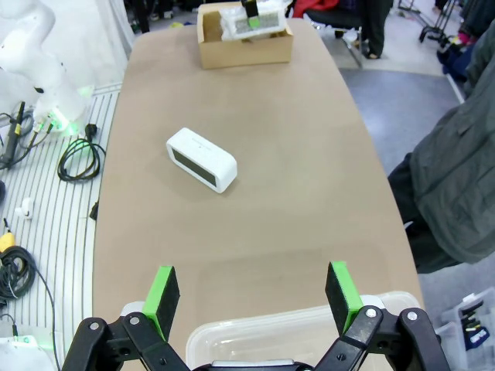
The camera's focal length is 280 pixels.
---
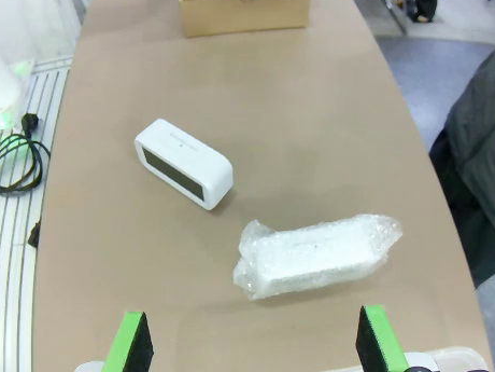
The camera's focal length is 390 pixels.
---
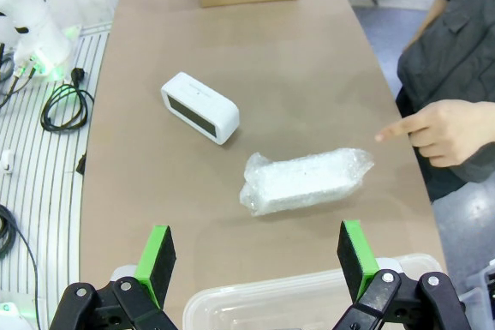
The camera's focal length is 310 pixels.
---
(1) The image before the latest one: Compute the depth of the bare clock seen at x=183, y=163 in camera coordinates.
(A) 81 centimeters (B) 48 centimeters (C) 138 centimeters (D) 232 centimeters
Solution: (B)
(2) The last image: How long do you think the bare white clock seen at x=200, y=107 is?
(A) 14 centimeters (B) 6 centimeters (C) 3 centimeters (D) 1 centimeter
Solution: (A)
